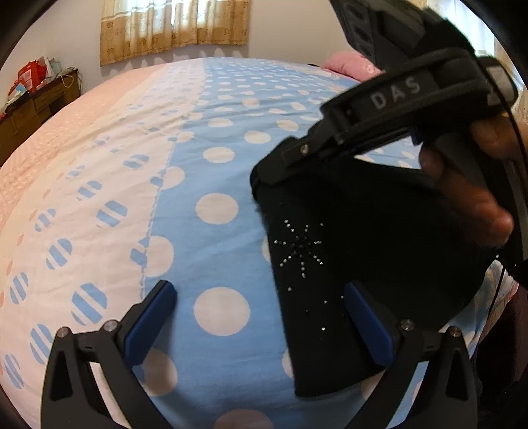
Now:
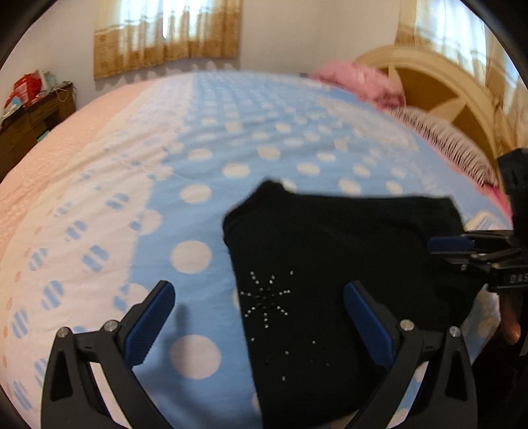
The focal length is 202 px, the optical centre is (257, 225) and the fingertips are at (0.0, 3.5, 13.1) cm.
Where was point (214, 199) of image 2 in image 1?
[237, 159]
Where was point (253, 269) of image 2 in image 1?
[286, 218]
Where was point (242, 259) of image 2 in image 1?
[273, 209]
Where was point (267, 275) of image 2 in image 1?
[301, 224]
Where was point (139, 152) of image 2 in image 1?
[156, 120]
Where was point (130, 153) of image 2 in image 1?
[147, 122]
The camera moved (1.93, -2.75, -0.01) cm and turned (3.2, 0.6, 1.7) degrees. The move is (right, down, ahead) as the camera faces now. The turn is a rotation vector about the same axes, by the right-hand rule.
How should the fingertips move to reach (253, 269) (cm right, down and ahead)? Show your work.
Same point in image 1: (286, 218)
Lens distortion: small
With the camera's turn undone = (286, 218) rotated by (-3.2, -0.6, -1.7) degrees = (284, 228)
Shift in y = 228 - 269 = -41 px
Pixels from centre = 228 - 225 = 3 px
Depth = (focal length · move down - pixels from centre · move ahead) / shift = (202 · (-2.75) - 3 · (-0.01)) / (-41) = (-555.5 - (-0.03)) / (-41) = -555.47 / (-41) = 13.5 cm
Right of the camera = (x - centre x) · depth / focal length = (253 - 257) · 13.5 / 202 = -0.3 cm
Down from the camera = (y - centre y) · depth / focal length = (269 - 225) · 13.5 / 202 = 2.9 cm
Offset = (right, down, depth) - fingertips = (-0.3, 2.9, 13.5) - (0.0, 3.5, 13.1) = (-0.3, -0.6, 0.4) cm
Between the fingers? maybe
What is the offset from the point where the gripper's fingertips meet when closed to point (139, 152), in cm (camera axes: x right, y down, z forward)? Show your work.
Same point in image 1: (156, 120)
Lens distortion: too large to triangulate
Depth by eye ≈ 24.4 cm
Right of the camera ≈ -17.2 cm
Down from the camera ≈ -10.5 cm
Offset = (right, down, depth) - fingertips = (-17.2, -10.5, 24.4) - (0.0, 3.5, 13.1) = (-17.2, -14.0, 11.3) cm
Between the fingers? no
